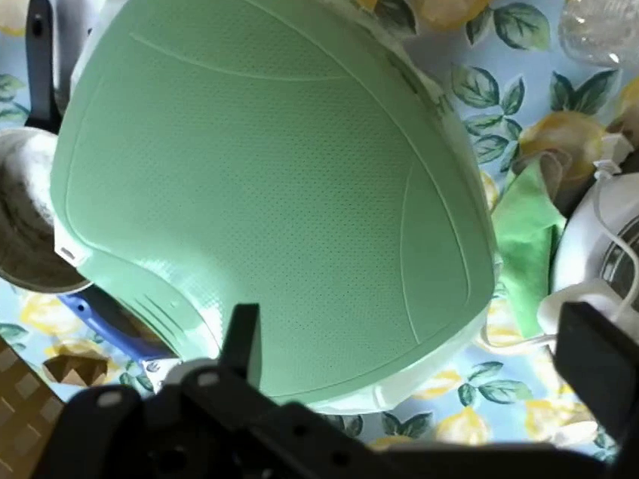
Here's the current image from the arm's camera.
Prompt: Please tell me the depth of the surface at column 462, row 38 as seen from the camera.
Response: 48.9 cm

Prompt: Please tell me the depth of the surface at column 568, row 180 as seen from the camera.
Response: 50.9 cm

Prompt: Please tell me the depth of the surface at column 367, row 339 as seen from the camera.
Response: 34.2 cm

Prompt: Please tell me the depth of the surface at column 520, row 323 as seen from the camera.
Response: 54.5 cm

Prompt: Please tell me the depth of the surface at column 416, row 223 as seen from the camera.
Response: 32.2 cm

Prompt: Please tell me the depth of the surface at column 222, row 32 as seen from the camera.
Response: 29.4 cm

